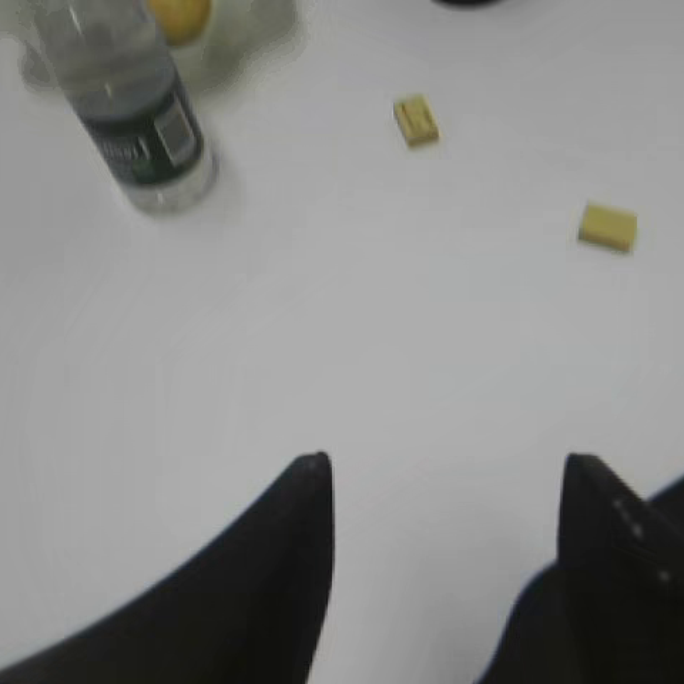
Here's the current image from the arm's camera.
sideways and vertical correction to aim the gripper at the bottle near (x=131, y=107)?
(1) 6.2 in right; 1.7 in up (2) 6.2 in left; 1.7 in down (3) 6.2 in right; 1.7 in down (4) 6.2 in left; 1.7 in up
4

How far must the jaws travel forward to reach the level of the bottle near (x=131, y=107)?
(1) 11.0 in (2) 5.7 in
1

